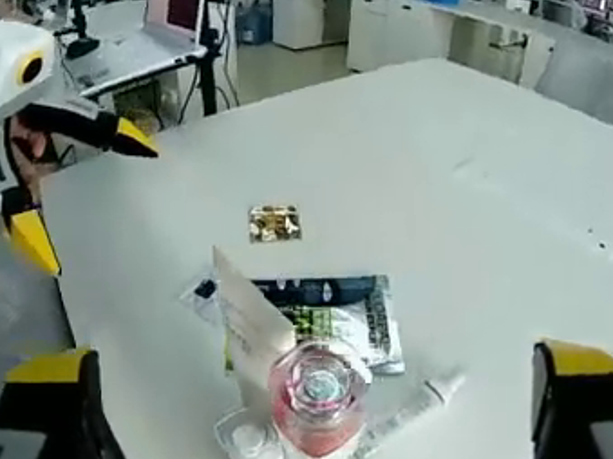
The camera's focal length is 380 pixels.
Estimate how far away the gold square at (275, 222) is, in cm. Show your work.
Physical span ≈ 6.4 cm
Edge pixels: (248, 224), (298, 221)
Apparent span = √((298 - 248)² + (224 - 221)²) = 50 px
Depth = focal length · physical span / apparent span = 380 · 6.4 / 50 = 48.6 cm
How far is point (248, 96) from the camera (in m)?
2.670
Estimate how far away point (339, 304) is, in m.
0.366
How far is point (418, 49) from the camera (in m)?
2.627
